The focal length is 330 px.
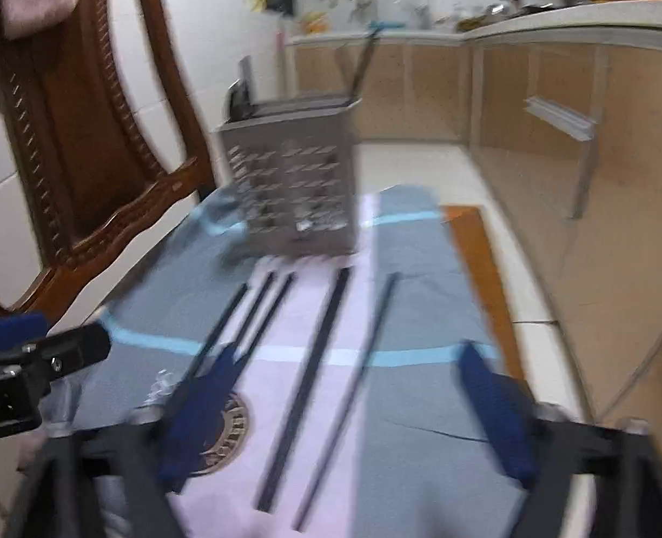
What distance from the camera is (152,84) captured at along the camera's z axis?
31.57 inches

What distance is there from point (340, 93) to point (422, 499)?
370 mm

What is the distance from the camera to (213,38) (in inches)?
41.41

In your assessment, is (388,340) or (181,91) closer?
(388,340)

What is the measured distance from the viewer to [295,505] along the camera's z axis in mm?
157

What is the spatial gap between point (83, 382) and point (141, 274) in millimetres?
159

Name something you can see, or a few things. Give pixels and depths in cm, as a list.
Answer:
- tiled floor (505, 244): 108.3 cm
- holder (295, 184): 33.0 cm

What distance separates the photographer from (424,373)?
221 mm

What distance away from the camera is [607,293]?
19.44 inches

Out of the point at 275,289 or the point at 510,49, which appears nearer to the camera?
the point at 275,289

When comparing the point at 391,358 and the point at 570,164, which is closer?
the point at 391,358

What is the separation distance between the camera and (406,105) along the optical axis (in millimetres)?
1998

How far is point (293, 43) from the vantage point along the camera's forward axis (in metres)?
1.854

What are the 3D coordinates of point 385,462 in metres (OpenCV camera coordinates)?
(0.031, 0.115, 0.171)

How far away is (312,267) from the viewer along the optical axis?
1.156 feet

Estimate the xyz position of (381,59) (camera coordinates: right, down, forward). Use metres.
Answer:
(0.308, -1.359, 1.836)

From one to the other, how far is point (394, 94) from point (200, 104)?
1389mm

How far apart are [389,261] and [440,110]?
205.2 centimetres
